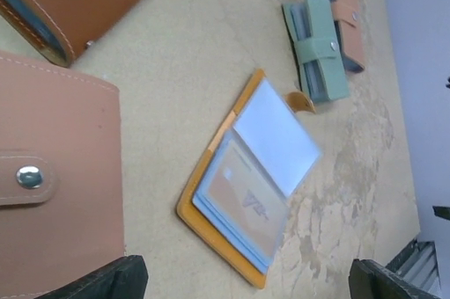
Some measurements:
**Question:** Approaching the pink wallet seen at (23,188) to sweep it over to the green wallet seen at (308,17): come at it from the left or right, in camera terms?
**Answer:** left

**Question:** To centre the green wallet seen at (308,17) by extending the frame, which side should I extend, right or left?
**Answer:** right

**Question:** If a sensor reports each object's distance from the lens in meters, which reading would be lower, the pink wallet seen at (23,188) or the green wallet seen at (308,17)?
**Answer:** the pink wallet

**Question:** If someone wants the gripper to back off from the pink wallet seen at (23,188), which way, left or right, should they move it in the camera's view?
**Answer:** right

